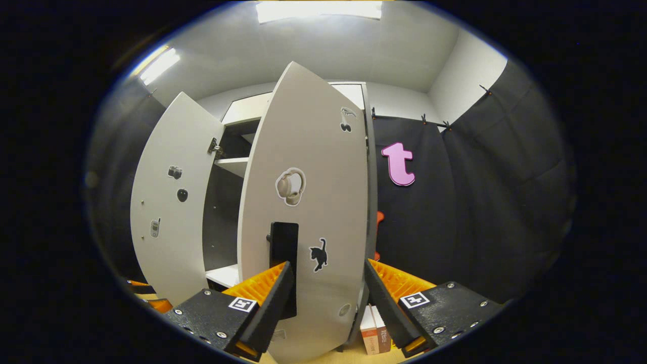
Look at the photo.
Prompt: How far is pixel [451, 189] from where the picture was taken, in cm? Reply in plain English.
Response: From the viewpoint of this photo, pixel [451, 189] is 67.8 centimeters away.

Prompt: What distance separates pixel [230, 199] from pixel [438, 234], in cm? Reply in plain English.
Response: In the real scene, pixel [230, 199] and pixel [438, 234] are separated by 98.0 centimeters, point to point.

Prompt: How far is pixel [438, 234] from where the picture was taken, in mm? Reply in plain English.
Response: Measured from the camera, pixel [438, 234] is 628 millimeters away.

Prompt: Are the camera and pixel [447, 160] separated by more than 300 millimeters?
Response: yes

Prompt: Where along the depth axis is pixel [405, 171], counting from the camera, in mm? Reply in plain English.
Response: Seen from the camera, pixel [405, 171] lies at a depth of 773 millimeters.

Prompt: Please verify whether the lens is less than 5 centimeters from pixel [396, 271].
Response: no

